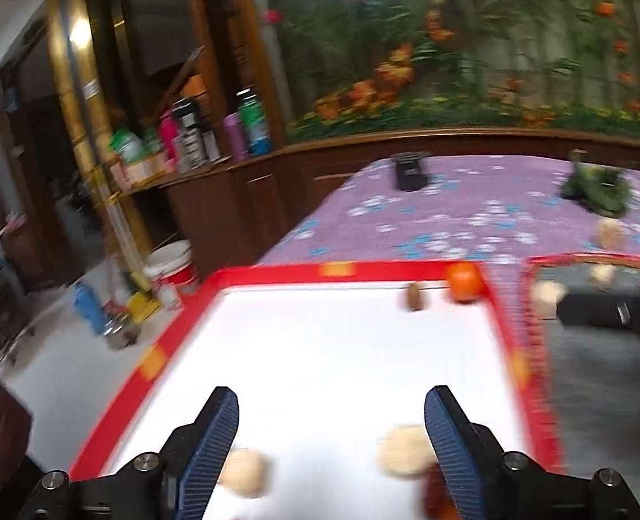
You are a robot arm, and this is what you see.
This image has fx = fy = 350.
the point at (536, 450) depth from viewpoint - 13.3cm
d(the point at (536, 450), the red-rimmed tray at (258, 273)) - 28.7cm
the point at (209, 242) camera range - 171.3cm
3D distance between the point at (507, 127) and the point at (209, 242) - 147.9cm
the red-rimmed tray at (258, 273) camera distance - 34.7cm
